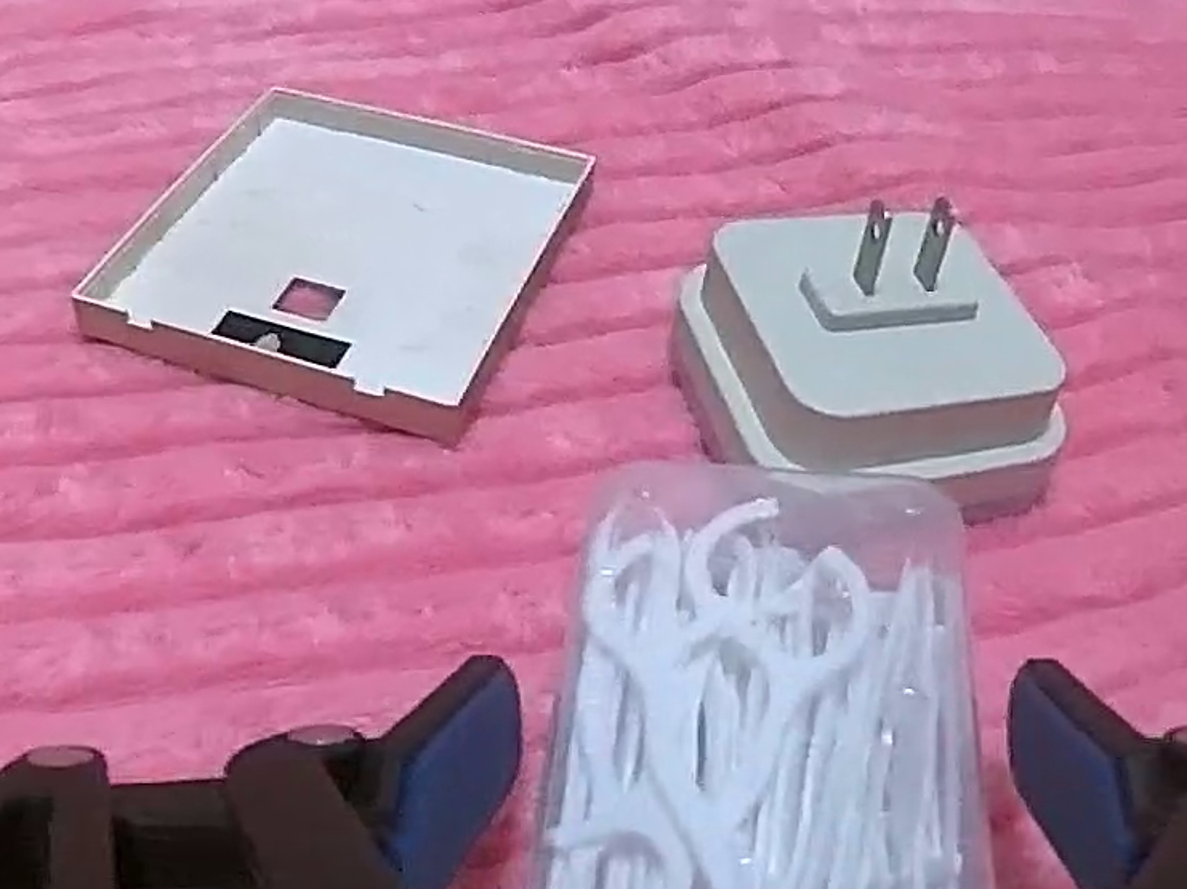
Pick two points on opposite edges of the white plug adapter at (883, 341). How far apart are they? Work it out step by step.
Actual size ≈ 7.4 cm
Edge pixels: (679, 295), (1066, 383)
Size in the image = √((1066 − 679)² + (383 − 295)²) = 397 px
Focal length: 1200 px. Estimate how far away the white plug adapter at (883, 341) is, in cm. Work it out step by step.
Depth = focal length × actual size ÷ size in the image = 1200 × 7.4 ÷ 397 = 22.4 cm
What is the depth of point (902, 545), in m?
0.177
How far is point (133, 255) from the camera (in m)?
0.224
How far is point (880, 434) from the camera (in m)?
0.200
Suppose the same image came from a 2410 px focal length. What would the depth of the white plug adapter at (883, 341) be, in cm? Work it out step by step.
Depth = focal length × actual size ÷ size in the image = 2410 × 7.4 ÷ 397 = 44.9 cm
